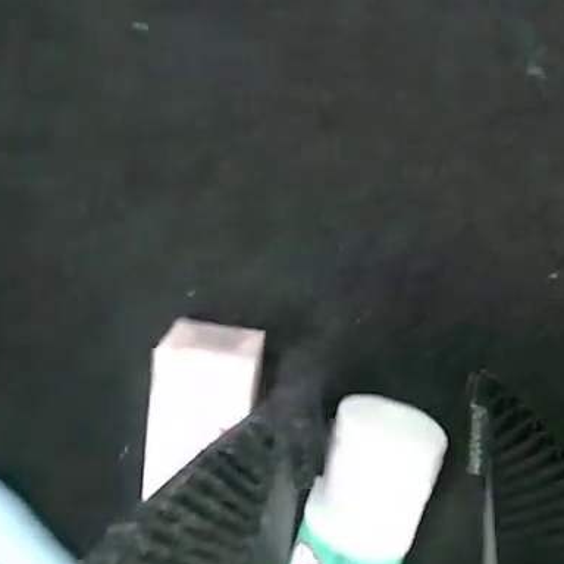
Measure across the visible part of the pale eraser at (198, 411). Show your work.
Real span ≈ 1.7 cm
Edge pixels: (149, 406), (244, 416)
Span in the image = √((244 − 149)² + (416 − 406)²) = 96 px
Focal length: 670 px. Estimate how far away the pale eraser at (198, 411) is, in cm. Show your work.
Depth = focal length × real span ÷ span in the image = 670 × 1.7 ÷ 96 = 11.9 cm
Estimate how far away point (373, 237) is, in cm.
11.8
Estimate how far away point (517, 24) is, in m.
0.108
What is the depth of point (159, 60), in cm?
11.0
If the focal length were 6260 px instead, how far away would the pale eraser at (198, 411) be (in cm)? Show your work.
Depth = focal length × real span ÷ span in the image = 6260 × 1.7 ÷ 96 = 110.9 cm
